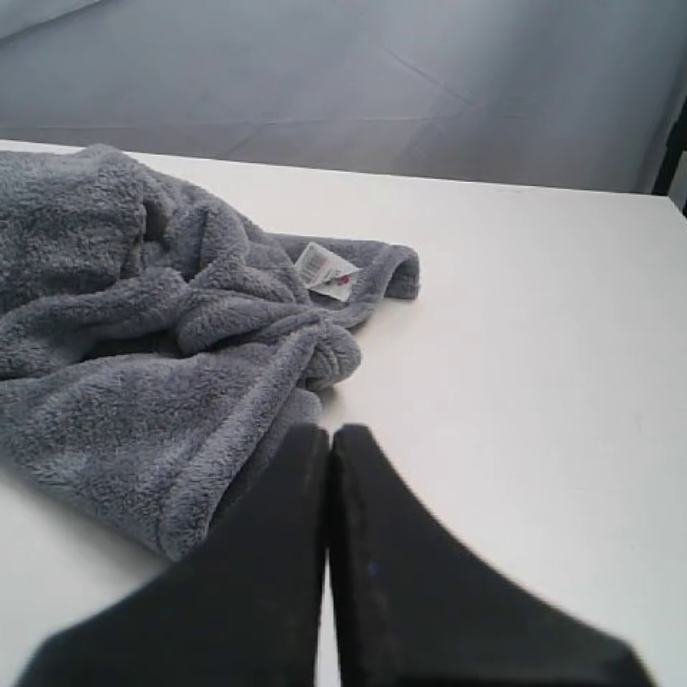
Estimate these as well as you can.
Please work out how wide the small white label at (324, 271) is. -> 2.8 centimetres
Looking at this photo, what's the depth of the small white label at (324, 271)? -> 47.3 centimetres
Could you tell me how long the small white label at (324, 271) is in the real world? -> 4.1 centimetres
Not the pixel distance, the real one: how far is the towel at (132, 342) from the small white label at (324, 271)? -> 14.6 centimetres
